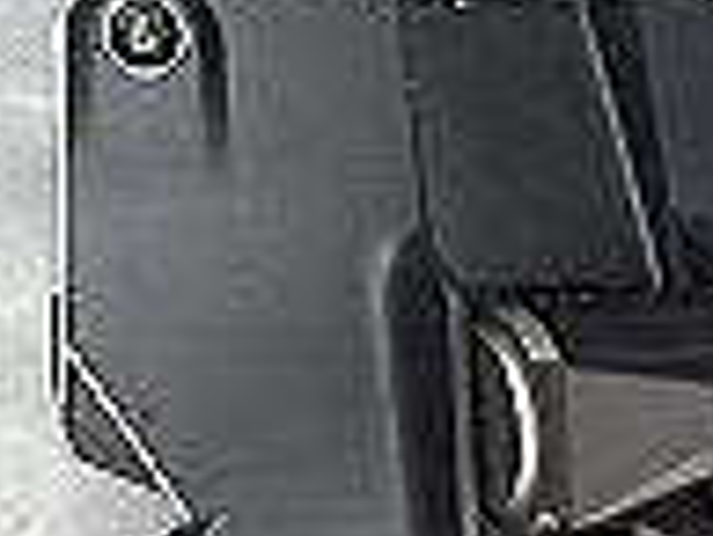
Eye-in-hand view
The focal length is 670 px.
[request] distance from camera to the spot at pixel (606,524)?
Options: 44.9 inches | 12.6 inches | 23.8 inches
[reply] 12.6 inches
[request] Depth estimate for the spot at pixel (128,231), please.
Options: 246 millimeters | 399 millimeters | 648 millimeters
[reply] 399 millimeters
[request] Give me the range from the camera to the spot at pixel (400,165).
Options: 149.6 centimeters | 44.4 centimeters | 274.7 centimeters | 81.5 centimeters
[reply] 44.4 centimeters
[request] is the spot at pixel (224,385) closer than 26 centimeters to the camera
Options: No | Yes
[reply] No
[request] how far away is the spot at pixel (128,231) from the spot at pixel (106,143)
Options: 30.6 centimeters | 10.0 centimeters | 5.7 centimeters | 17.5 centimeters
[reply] 5.7 centimeters
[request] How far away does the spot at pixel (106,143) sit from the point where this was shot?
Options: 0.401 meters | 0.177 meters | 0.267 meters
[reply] 0.401 meters
